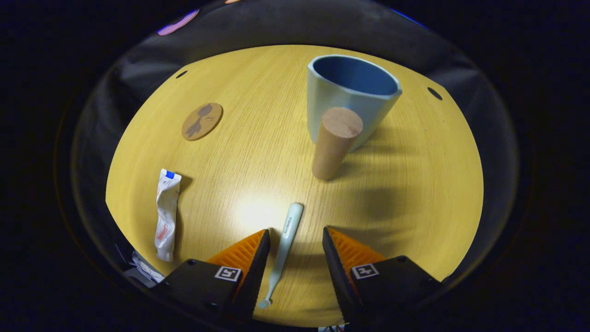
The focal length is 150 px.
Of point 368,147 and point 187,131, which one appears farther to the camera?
point 187,131

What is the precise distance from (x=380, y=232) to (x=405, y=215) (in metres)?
0.04

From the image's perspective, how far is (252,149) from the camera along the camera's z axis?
17.5cm

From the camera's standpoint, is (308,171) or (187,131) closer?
(308,171)

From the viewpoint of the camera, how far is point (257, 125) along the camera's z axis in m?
0.19

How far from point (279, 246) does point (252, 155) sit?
0.12m

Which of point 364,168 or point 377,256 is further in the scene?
point 364,168

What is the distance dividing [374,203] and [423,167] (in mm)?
103

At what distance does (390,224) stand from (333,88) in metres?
0.16

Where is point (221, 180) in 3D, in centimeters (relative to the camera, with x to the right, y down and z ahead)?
(-9.0, 1.5, 16.4)

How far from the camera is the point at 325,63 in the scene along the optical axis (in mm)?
101

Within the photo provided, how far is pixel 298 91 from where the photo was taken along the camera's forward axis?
0.672 ft

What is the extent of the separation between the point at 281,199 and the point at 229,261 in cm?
9.0

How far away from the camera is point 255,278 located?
7.4cm

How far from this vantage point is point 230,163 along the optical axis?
0.17 m

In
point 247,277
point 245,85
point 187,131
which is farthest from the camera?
point 245,85

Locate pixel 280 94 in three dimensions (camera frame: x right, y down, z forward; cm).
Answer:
(-2.5, -13.5, 20.5)

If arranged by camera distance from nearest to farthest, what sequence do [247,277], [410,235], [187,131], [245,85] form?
[247,277] → [410,235] → [187,131] → [245,85]

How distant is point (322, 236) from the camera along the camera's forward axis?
0.446 feet

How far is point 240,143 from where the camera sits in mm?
179

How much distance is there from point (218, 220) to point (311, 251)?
0.11 m

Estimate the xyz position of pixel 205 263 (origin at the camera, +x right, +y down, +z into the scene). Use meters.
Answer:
(-0.059, 0.069, 0.064)

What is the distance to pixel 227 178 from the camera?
0.539 ft
